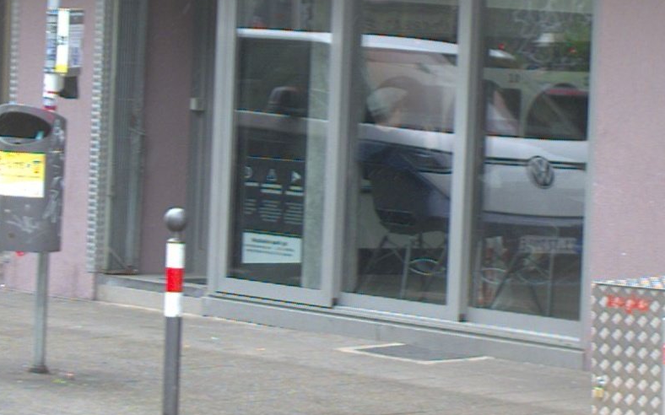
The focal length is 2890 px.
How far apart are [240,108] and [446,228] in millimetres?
2237

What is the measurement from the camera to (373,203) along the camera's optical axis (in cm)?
1636

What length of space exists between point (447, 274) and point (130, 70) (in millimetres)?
2540

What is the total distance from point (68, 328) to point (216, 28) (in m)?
2.72

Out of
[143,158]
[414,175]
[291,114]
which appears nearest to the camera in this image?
[414,175]

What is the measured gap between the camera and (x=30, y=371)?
14.5 m

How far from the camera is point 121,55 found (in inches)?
711

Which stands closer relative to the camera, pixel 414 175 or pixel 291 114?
pixel 414 175

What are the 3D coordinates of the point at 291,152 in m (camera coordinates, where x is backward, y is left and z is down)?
(-19.68, 0.28, -0.37)

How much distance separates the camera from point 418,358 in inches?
608

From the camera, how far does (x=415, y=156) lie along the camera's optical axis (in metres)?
16.5

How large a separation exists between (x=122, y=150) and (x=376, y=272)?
2126 millimetres

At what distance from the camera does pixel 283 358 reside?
1530cm

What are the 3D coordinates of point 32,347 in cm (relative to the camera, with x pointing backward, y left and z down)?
(-1570, 163, 76)

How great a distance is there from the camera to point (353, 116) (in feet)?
53.4

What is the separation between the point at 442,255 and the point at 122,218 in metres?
2.17

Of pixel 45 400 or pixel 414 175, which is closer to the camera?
pixel 45 400

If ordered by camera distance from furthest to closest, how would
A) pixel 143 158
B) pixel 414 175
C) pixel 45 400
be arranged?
pixel 143 158
pixel 414 175
pixel 45 400

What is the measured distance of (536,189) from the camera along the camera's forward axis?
1921cm

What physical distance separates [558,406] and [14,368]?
2847 millimetres

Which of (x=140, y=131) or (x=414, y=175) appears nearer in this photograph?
(x=414, y=175)

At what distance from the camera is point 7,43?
65.4ft

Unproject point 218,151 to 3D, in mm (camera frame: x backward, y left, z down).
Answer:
(-18573, 736, -360)
